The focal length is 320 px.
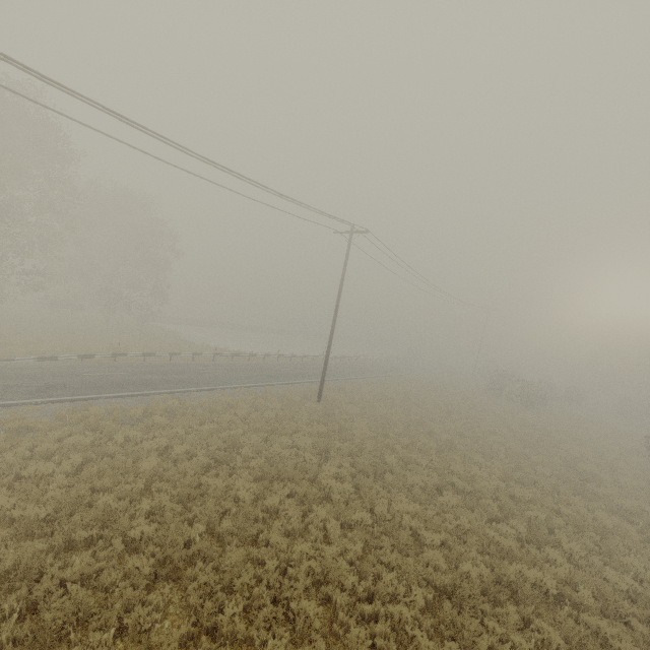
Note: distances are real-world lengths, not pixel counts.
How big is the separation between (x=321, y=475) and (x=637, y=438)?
3410 cm

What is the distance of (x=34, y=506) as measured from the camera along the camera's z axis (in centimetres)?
815

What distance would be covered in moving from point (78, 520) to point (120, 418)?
7.66 metres

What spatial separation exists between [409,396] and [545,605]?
22.4 metres

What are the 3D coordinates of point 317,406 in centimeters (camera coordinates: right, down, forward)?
(-48, 520, 2069)

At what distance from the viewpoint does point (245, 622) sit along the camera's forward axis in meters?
6.49

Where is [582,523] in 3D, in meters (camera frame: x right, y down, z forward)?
(9.25, 7.13, 11.67)

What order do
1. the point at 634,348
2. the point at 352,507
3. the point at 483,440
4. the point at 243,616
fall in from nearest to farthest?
1. the point at 243,616
2. the point at 352,507
3. the point at 483,440
4. the point at 634,348

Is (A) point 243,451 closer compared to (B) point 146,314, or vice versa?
(A) point 243,451

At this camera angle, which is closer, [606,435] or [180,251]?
[606,435]

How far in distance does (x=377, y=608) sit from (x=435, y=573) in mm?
2096

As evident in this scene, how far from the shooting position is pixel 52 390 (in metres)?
15.5

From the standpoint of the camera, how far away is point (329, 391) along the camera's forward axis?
25672mm

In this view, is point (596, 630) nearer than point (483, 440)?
Yes

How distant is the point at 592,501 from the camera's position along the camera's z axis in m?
14.6

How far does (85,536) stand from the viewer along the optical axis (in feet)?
24.4

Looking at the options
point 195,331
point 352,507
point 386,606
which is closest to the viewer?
point 386,606

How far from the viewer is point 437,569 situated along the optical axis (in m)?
8.58

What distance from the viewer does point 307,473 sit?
12875 mm
